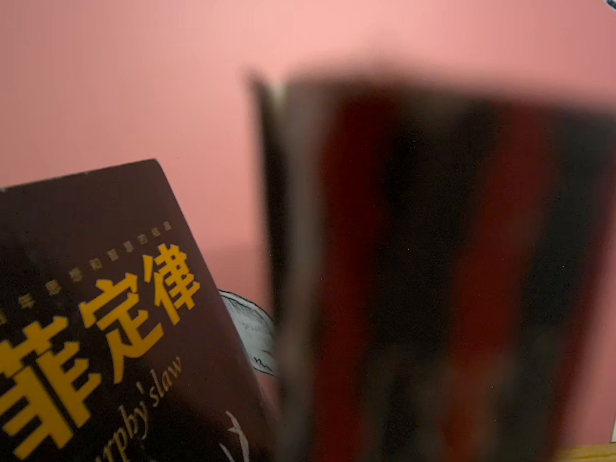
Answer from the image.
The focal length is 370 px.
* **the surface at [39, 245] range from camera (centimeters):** 10.6
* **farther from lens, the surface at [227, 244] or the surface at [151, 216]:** surface at [227, 244]
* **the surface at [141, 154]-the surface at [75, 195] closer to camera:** surface at [75, 195]
